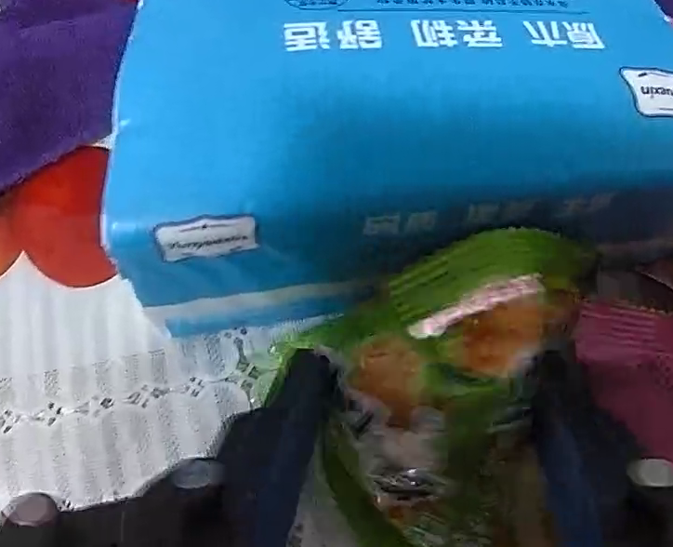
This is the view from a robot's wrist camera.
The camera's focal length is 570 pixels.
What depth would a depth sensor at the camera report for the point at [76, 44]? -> ~150 millimetres.
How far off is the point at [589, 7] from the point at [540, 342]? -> ~92 millimetres.
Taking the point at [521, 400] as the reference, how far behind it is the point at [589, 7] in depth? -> ~25 millimetres.
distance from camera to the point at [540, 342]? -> ~106 millimetres.
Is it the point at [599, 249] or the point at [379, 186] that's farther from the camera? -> The point at [599, 249].
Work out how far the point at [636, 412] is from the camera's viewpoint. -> ~118 millimetres.
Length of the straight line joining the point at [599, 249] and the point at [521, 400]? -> ~56 millimetres.
